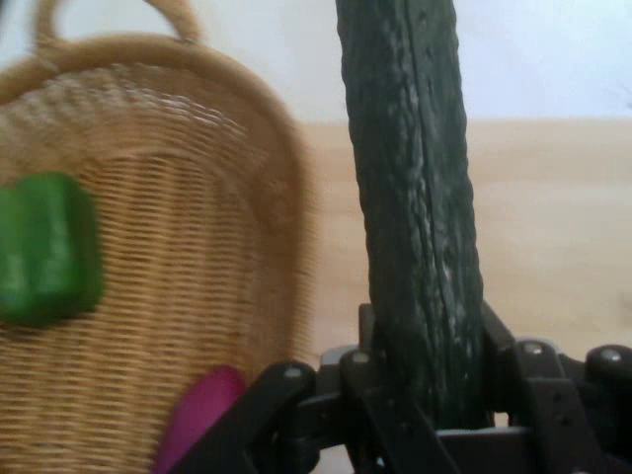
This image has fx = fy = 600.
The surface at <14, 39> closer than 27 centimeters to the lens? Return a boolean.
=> False
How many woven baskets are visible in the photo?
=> There is one woven basket visible.
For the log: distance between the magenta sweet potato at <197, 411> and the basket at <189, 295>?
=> 9.2 centimeters
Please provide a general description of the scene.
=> A black gripper holds a long, dark green, bumpy object resembling a cucumber above a light wooden surface. To the left is a woven basket containing a green bell pepper and a magenta object that is partly hidden by the gripper.
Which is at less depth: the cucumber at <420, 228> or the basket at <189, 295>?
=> The cucumber
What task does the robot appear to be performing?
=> The robot appears to be moving a long, dark green vegetable into or out of a basket.
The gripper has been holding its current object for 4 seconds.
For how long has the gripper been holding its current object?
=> 4 seconds.
